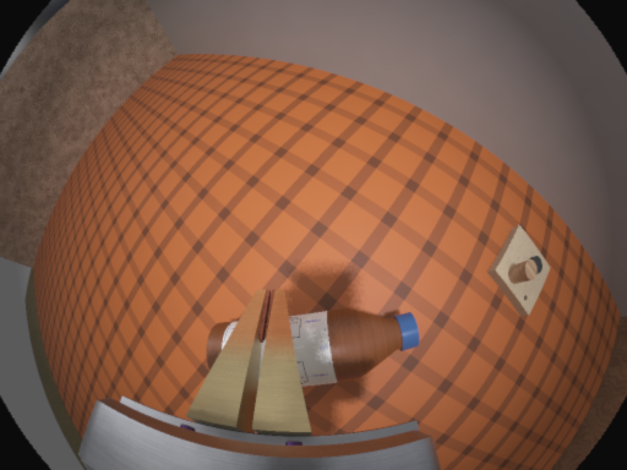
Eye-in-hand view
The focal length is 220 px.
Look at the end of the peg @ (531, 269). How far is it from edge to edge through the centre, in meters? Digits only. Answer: 0.020
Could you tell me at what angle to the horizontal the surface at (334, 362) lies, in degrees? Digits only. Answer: 13
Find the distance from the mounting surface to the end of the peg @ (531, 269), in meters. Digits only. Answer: 0.028
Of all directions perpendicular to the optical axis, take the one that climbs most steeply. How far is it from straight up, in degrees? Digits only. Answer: 71
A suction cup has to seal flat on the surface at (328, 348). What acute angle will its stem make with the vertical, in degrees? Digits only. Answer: 10
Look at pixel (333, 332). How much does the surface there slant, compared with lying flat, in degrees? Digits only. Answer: 31
